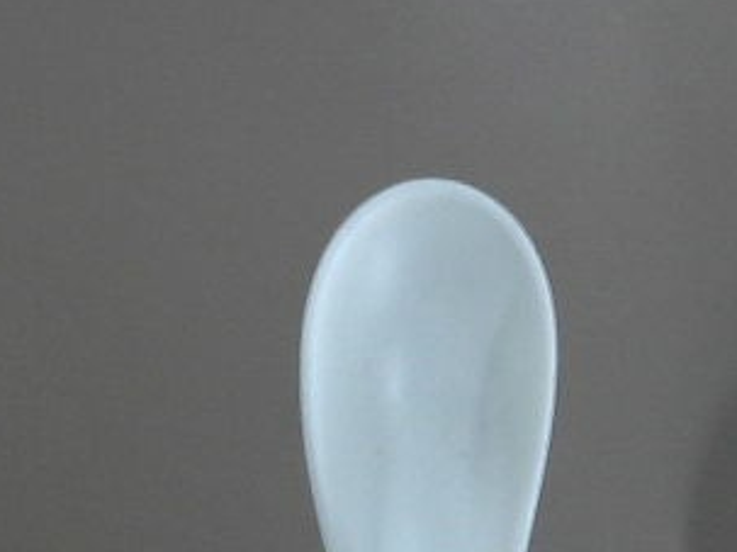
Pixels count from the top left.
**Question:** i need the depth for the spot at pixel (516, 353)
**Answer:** 19.1 centimetres.

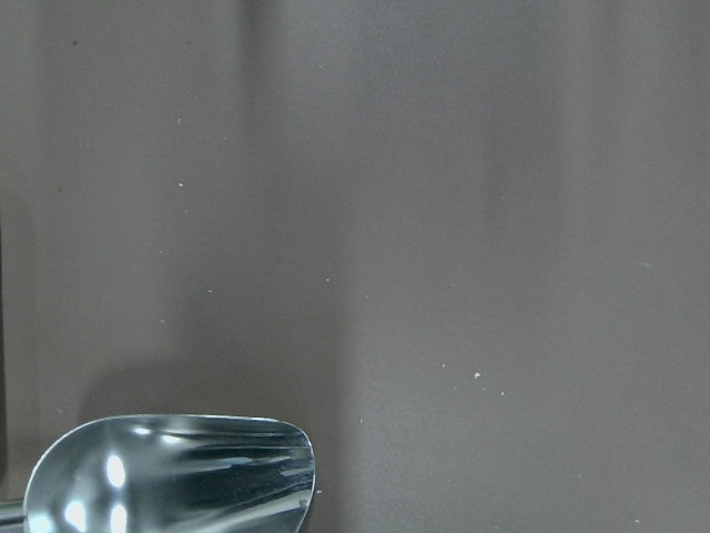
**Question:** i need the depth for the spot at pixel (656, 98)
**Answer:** 28.1 centimetres.

